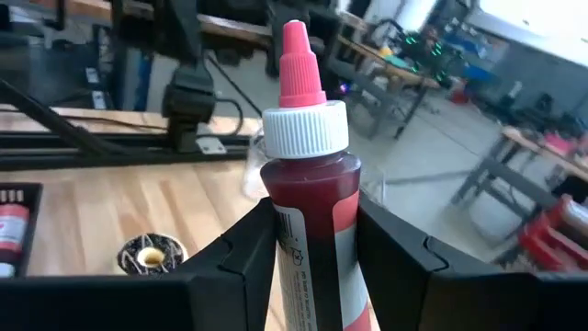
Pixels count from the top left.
camera to point 498,235 longer than camera to point 421,155?
Answer:
no
depth from camera for point 291,163
Answer:
0.09 m
quick q: point 178,55 under 0.11 m from the cam?
Answer:
no
